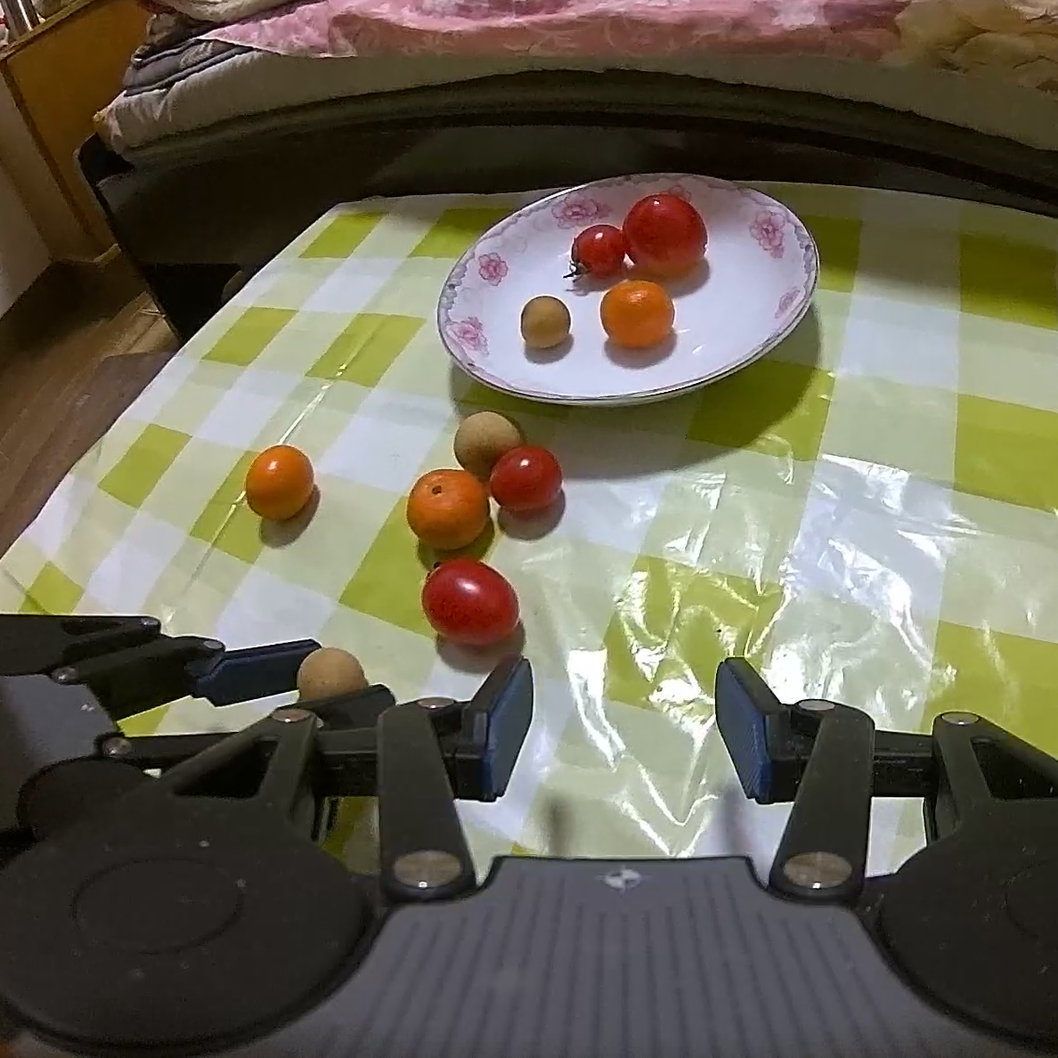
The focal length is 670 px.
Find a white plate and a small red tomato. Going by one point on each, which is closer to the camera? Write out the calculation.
White plate: at (752, 288), depth ≈ 30.8 cm
Small red tomato: at (470, 606), depth ≈ 21.9 cm
Depths: 21.9 < 30.8
Closer to the camera: small red tomato
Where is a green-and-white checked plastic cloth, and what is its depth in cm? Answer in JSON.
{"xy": [920, 508], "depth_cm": 23.5}
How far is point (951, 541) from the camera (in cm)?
22.5
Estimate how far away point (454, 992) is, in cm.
4.0
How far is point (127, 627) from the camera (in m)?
0.17
